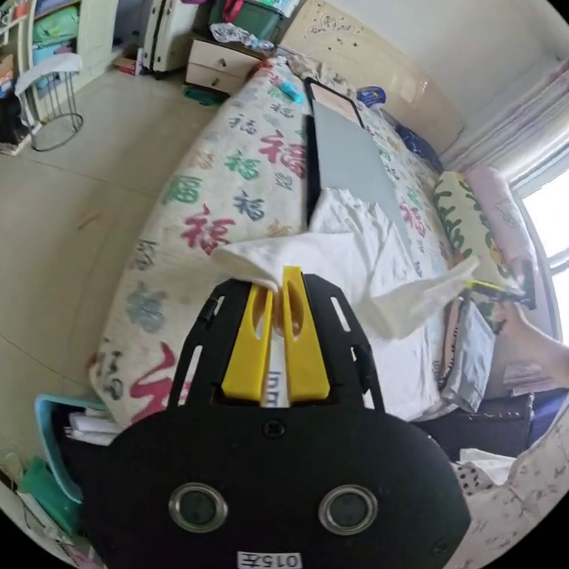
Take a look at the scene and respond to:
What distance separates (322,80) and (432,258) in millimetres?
1796

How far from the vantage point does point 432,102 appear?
1.53 m

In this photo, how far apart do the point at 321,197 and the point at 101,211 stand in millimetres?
1237

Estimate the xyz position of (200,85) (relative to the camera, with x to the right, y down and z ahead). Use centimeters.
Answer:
(-79.1, -183.2, 131.3)

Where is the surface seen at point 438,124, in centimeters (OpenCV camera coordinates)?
(199.5, -195.7, 173.8)

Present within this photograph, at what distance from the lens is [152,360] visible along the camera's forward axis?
1.215 feet

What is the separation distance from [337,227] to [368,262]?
0.557 ft

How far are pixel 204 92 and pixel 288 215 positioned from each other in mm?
1874

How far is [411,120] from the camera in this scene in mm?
1798

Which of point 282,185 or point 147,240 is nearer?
point 147,240

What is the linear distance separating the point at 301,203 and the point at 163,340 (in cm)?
60.3

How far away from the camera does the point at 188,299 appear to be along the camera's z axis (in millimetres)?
448

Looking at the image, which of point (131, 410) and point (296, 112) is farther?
point (296, 112)

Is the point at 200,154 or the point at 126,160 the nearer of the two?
the point at 200,154

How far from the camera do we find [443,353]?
33.24 inches

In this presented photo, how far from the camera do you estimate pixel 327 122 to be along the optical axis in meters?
1.05

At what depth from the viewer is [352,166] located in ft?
3.16

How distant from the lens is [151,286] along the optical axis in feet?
1.38

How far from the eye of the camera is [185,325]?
0.42 metres

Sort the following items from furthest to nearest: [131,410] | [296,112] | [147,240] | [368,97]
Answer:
[368,97]
[296,112]
[147,240]
[131,410]

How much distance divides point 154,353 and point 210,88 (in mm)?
2202

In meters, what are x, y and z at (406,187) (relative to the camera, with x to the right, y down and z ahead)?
(0.869, -0.665, 1.242)

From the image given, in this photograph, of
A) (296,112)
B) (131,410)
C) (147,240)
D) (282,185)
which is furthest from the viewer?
(296,112)
